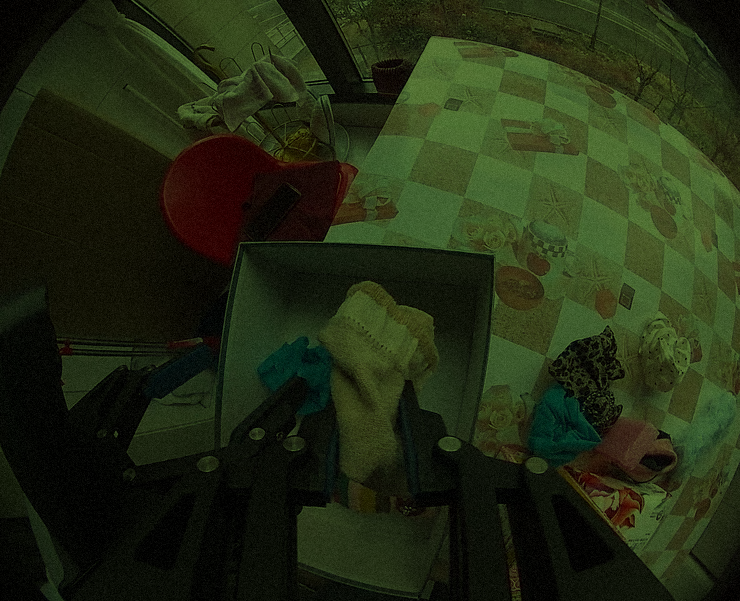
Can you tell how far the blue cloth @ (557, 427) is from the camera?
Estimated at 183mm.
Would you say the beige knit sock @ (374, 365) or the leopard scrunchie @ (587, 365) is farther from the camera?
The leopard scrunchie sits farther back.
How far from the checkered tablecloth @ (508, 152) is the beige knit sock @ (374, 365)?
They're about 307mm apart.
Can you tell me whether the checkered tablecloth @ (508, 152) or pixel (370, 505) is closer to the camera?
Pretty sure it's pixel (370, 505).
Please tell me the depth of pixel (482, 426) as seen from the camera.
248mm.
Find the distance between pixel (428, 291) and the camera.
About 273mm.
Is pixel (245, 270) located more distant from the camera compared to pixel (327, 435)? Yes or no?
Yes.
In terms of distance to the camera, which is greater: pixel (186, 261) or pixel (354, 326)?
It would be pixel (186, 261).
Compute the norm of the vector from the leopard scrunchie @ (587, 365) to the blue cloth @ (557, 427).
Estimated: 64mm.
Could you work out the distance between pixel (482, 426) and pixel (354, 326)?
approx 213mm
